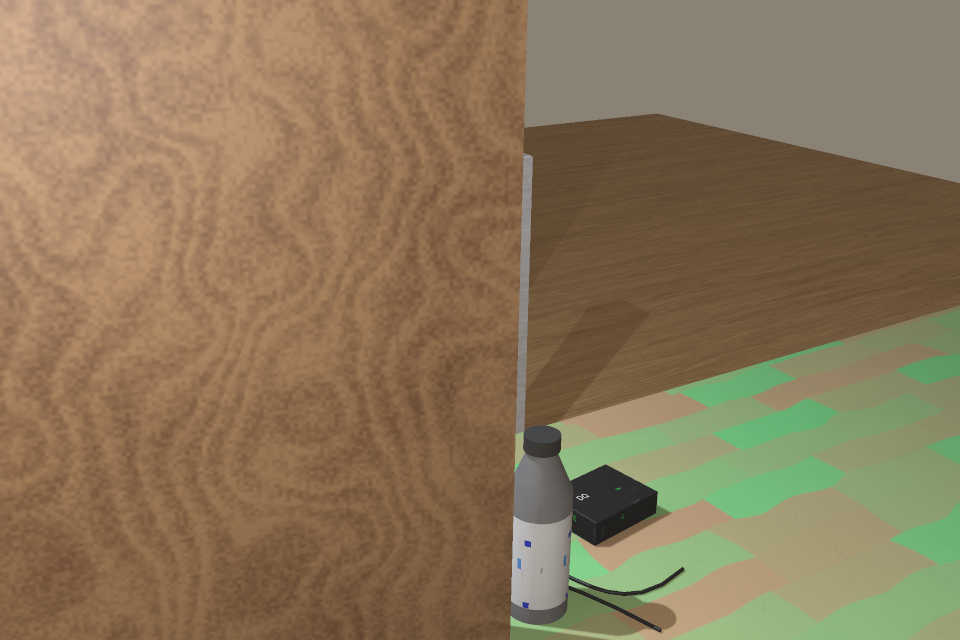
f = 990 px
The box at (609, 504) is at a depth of 94.1 cm.
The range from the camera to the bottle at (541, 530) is 78.3 cm.
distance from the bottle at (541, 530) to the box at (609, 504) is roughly 17.6 cm
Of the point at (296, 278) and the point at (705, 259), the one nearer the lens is the point at (296, 278).
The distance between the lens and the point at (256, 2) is 34.8 cm.
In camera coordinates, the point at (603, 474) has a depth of 99.3 cm.
